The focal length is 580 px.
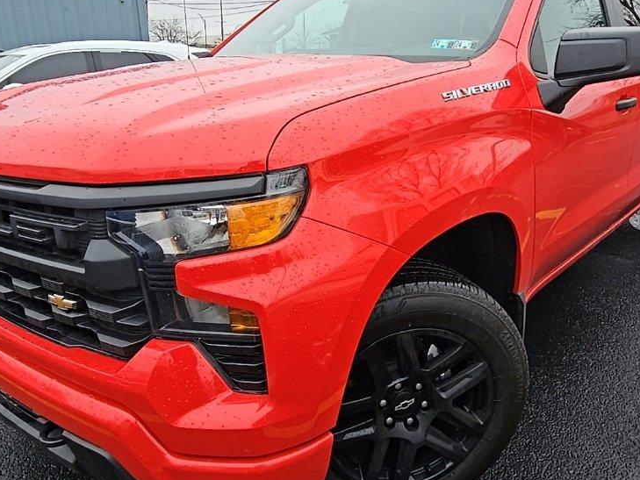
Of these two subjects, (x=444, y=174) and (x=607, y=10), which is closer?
(x=444, y=174)

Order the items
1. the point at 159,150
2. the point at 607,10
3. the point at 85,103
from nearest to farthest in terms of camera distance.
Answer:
the point at 159,150 < the point at 85,103 < the point at 607,10

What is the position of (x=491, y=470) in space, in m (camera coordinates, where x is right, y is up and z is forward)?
(0.62, -0.84, 2.08)

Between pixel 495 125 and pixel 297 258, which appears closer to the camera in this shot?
pixel 297 258

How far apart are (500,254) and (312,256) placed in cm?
98

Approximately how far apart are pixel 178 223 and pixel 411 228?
588 millimetres

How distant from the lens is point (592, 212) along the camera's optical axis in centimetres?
256

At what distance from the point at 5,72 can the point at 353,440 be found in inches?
193

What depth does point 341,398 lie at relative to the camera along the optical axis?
148 cm

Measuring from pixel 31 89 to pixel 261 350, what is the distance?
127 centimetres

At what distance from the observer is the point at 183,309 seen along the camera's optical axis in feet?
4.28

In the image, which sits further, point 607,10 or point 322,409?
point 607,10

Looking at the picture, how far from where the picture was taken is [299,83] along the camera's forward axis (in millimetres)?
1652

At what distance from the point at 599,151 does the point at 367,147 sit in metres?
1.49

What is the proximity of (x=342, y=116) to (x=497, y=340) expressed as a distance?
0.86 metres

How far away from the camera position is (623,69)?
6.85ft

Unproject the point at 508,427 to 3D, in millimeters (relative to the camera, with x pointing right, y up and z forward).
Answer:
(613, -609, 1856)

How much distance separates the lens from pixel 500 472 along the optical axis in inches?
81.2

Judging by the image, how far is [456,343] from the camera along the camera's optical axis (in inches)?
68.1

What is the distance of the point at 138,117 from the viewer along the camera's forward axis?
1.37m

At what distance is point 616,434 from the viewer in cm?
223

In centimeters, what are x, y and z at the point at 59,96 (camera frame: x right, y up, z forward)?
(-77, 42, 171)

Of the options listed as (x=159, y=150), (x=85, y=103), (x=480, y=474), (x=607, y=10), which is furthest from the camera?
(x=607, y=10)
